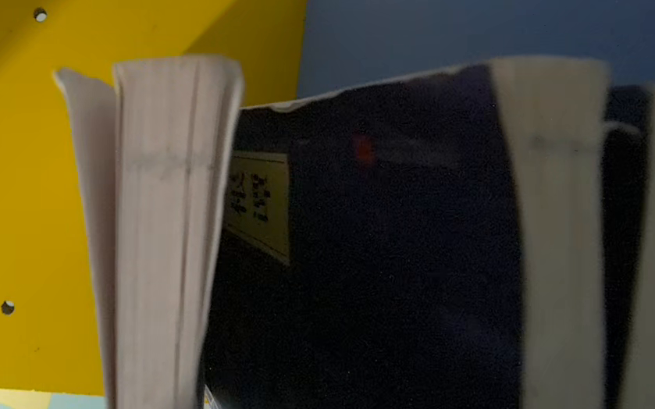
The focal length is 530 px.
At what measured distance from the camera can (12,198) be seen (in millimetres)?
209

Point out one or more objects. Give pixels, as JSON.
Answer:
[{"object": "top navy book", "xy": [162, 236]}]

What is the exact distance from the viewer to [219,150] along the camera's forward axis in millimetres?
71

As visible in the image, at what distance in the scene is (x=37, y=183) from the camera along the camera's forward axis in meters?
0.213

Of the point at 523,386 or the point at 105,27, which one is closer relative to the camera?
the point at 523,386

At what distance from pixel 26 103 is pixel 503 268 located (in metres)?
0.202

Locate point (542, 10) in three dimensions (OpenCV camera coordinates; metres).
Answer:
(0.045, -0.042, 0.137)

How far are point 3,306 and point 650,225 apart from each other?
22.8 centimetres

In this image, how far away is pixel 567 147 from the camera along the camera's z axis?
0.084 m

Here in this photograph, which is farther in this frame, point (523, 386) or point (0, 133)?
point (0, 133)

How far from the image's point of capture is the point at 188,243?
0.235 feet

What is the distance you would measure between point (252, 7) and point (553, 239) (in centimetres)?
19.8

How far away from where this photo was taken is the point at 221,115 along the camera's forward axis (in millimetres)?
70

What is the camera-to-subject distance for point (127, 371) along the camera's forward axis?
0.237 feet

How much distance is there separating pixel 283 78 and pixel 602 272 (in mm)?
189

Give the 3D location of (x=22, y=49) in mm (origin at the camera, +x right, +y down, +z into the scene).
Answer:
(-134, -65, 204)

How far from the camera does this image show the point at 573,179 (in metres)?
0.085
